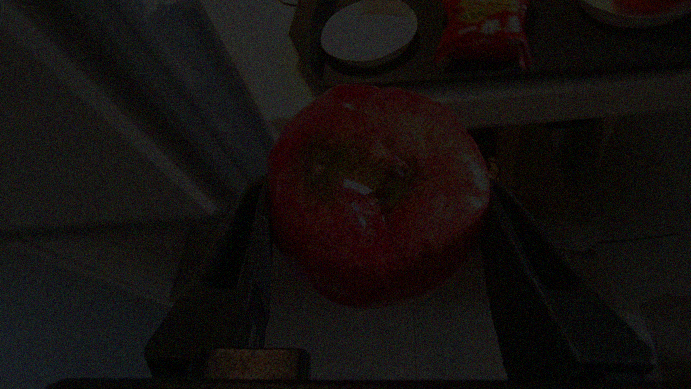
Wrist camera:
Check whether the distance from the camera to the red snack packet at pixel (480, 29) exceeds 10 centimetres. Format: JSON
{"result": true}
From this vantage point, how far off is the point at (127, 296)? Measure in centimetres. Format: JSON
{"result_cm": 83.7}
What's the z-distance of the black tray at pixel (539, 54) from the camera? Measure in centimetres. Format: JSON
{"result_cm": 32.3}
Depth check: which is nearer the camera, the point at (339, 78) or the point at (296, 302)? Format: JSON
{"result": "point at (339, 78)"}
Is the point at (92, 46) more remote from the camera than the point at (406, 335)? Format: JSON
{"result": false}
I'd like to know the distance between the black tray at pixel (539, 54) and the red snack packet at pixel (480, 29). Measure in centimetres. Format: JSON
{"result_cm": 7.3}
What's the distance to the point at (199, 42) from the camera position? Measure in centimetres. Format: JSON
{"result_cm": 23.3}
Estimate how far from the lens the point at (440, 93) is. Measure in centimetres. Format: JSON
{"result_cm": 34.8}
